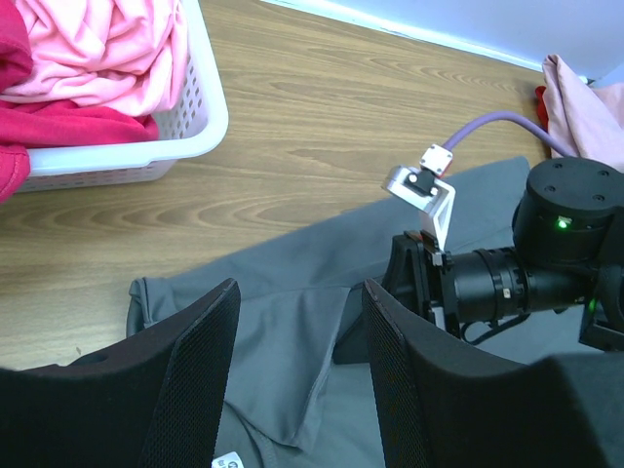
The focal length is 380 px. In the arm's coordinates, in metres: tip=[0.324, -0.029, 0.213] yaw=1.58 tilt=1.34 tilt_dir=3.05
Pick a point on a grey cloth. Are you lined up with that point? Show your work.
Grey cloth: at (292, 390)
Spot straight below the gripper: (216, 357)
Offset right in the picture ≈ 0.066 m
Offset up in the picture ≈ -0.024 m
Picture right, in the arm's axes = (cos(yaw), sin(yaw)) = (cos(1.58), sin(1.58)) = (-0.009, 1.000)
Picture up, in the arm's axes = (-sin(yaw), cos(yaw)) = (-1.000, -0.009)
Move = offset right × picture right + offset up × picture up = 0.066 × (-0.009, 1.000) + (-0.024) × (-1.000, -0.009) = (0.023, 0.066) m
New position = tip + move = (0.324, -0.029) + (0.023, 0.066) = (0.347, 0.037) m
Length of the move = √(0.023² + 0.066²) = 0.070 m
Lined up (within 0.02 m)? 0.070 ≥ 0.02, so no
